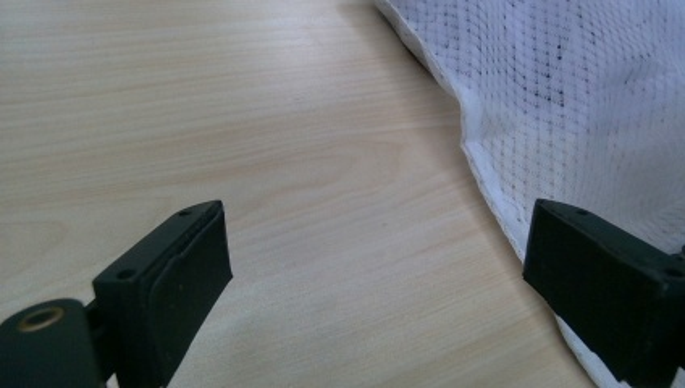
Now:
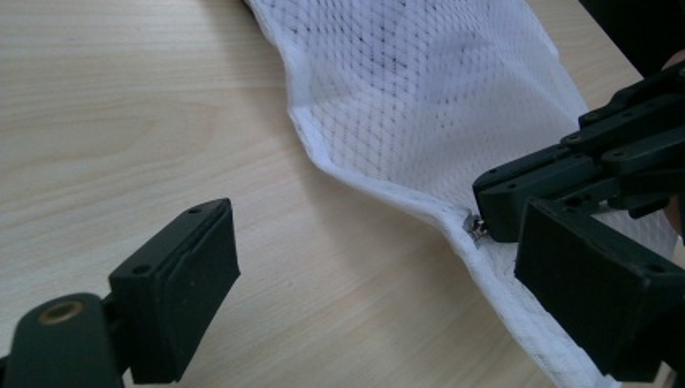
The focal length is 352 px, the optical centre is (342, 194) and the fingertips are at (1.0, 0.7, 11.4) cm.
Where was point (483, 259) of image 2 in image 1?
out of view
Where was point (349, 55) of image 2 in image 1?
[513, 93]
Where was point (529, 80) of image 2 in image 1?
out of view
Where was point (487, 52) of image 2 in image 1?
[664, 80]
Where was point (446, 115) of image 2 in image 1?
[617, 146]
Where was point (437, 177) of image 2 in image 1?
[612, 206]
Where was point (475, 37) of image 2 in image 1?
[650, 66]
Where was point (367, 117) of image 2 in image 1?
[535, 149]
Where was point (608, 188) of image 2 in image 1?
out of view
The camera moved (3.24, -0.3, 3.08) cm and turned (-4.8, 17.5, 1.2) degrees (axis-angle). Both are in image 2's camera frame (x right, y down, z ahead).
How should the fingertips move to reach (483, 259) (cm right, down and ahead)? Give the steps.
In image 1: out of view, so can't triangulate
Depth by eye: about 14.7 cm
Right of the camera = (x - centre x) * depth / focal length = (483 - 342) * 14.7 / 352 = 5.9 cm
Down from the camera = (y - centre y) * depth / focal length = (259 - 194) * 14.7 / 352 = 2.7 cm
Offset = (right, down, depth) - fingertips = (5.9, 2.7, 14.7) - (1.0, 0.7, 11.4) = (4.9, 2.0, 3.3) cm
Between the fingers? no
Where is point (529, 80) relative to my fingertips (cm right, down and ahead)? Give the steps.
In image 1: out of view, so can't triangulate
Depth by eye: about 27.1 cm
Right of the camera: about 14.5 cm
Down from the camera: about -8.9 cm
Offset = (right, down, depth) - fingertips = (14.5, -8.9, 27.1) - (1.0, 0.7, 11.4) = (13.5, -9.6, 15.7) cm
Between the fingers? no
